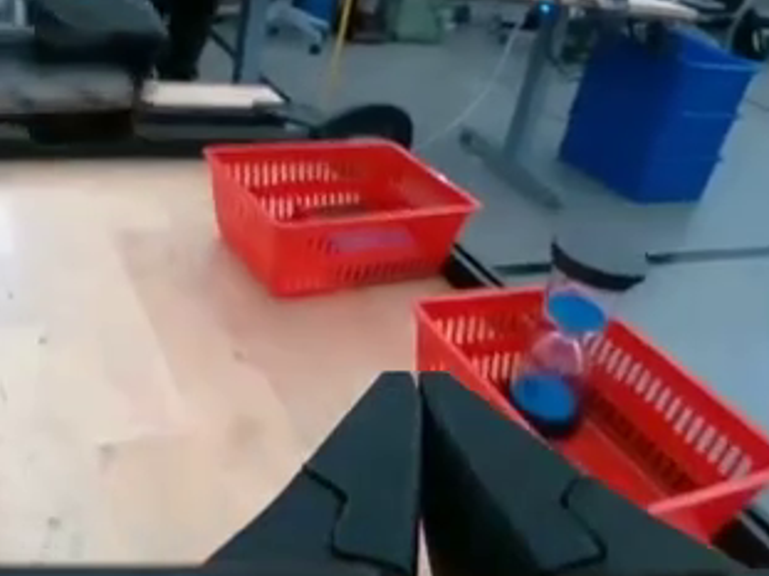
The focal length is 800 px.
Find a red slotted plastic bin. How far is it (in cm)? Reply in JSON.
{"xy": [384, 221], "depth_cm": 48.8}
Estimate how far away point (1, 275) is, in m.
0.451
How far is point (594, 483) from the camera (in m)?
0.073
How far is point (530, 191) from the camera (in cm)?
285.6
